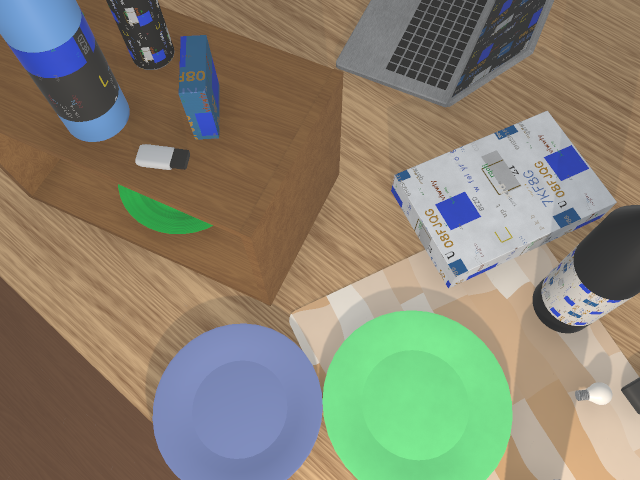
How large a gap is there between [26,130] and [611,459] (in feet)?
2.779

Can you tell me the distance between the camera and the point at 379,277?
0.872 m

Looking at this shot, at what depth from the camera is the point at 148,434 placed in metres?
1.485

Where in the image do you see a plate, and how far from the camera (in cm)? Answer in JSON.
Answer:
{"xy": [417, 401], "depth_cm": 79.5}

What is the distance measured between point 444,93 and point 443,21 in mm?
161

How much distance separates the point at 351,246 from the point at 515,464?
1.236ft

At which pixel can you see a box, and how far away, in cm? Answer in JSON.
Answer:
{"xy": [500, 197], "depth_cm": 86.4}

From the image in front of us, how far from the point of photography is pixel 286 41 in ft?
3.470

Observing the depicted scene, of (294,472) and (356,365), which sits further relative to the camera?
(356,365)

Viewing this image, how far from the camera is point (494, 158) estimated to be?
89.1cm

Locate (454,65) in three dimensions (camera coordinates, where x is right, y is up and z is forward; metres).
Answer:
(0.236, 0.306, 1.017)

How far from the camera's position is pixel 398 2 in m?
1.077

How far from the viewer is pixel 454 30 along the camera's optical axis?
41.30 inches

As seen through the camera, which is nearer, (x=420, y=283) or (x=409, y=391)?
(x=409, y=391)

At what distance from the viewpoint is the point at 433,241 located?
0.841 metres

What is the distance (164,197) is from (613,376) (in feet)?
2.132

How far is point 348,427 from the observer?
774 millimetres

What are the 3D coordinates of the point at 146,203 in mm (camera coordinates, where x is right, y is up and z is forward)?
(-269, 57, 901)

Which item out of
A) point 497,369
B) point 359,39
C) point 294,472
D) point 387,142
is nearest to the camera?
point 294,472
